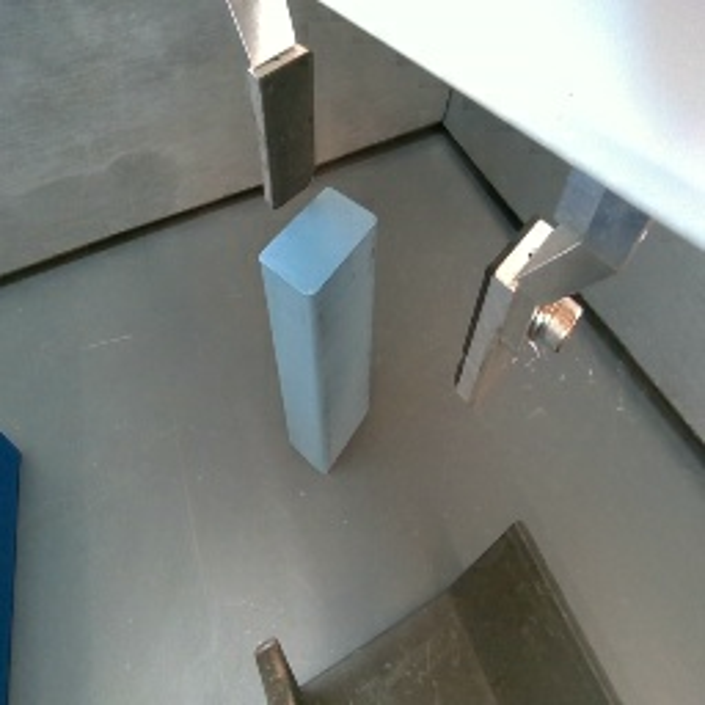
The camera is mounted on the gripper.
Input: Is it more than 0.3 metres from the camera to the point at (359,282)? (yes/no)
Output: No.
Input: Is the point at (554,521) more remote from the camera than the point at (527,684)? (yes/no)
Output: Yes.
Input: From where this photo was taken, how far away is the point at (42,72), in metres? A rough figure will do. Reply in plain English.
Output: The point at (42,72) sits about 0.28 metres away.
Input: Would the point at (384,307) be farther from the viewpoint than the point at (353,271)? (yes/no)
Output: Yes.
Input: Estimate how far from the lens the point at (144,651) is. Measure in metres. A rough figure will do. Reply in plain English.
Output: Close to 0.19 metres.
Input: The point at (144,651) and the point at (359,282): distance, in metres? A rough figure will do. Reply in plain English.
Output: 0.15 metres or so.
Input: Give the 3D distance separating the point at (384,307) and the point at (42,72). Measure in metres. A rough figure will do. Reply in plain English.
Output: Around 0.25 metres.
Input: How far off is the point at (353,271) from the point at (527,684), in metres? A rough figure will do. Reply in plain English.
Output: It comes to 0.13 metres.
